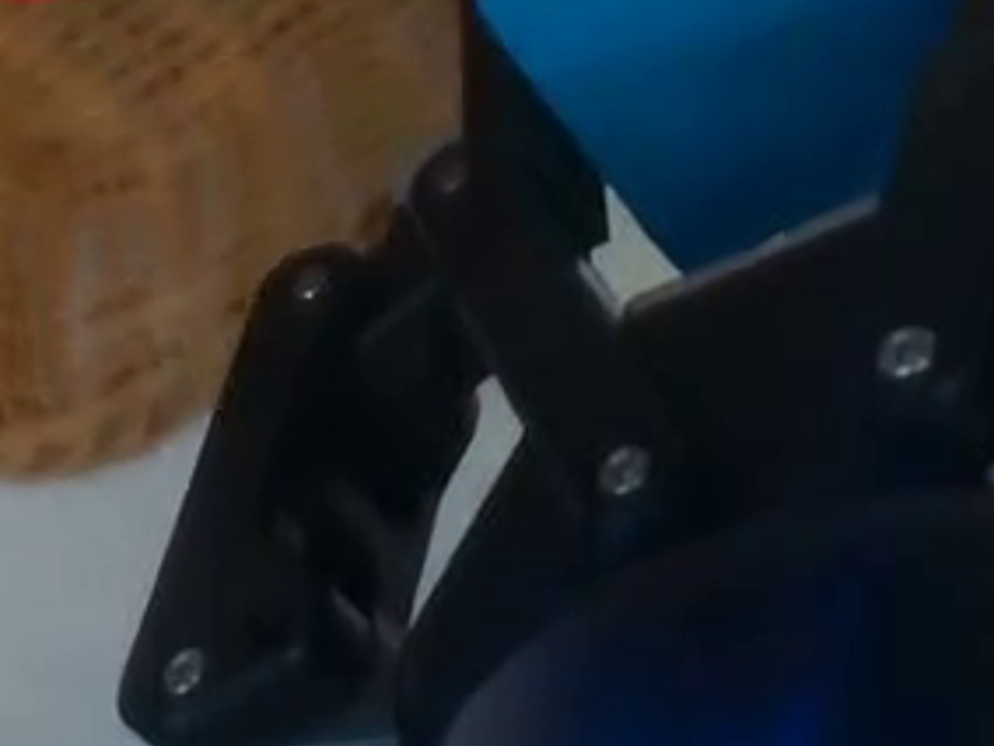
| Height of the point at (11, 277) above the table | 3.1 cm |
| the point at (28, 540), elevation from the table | 0.0 cm |
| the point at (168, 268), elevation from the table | 3.9 cm |
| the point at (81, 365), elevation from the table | 4.8 cm |
